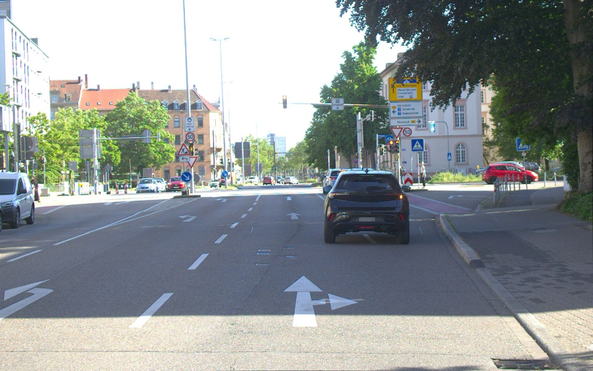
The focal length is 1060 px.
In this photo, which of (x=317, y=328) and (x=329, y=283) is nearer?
(x=317, y=328)

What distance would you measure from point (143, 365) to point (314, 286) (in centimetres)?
587

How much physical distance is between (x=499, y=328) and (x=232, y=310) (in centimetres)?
294

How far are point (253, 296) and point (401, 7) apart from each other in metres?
16.6

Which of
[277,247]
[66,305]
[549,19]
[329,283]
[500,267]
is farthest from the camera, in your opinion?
[549,19]

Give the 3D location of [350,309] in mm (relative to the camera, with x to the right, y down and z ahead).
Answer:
(617, 1405, 11680)

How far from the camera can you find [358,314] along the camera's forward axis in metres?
11.4

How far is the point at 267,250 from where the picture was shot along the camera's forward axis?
19830 mm

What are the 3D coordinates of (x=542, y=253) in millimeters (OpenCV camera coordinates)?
(4132, 1196, 17659)

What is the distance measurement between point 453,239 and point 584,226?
2.81 metres

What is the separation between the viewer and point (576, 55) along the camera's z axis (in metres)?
31.7

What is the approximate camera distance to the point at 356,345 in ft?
31.0

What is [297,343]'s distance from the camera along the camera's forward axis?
9.59 m

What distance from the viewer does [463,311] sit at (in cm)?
1177

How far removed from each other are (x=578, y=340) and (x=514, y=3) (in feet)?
78.4

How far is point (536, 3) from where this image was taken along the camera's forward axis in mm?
31566

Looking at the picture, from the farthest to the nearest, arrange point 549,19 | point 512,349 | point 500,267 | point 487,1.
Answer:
point 487,1, point 549,19, point 500,267, point 512,349

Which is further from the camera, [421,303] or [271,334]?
[421,303]

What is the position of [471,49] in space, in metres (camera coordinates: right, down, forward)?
(5.01, -3.71, 29.90)

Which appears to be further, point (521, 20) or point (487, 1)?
point (487, 1)

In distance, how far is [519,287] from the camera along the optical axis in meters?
13.9

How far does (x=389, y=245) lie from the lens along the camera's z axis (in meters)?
21.4

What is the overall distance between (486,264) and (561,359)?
26.0 ft
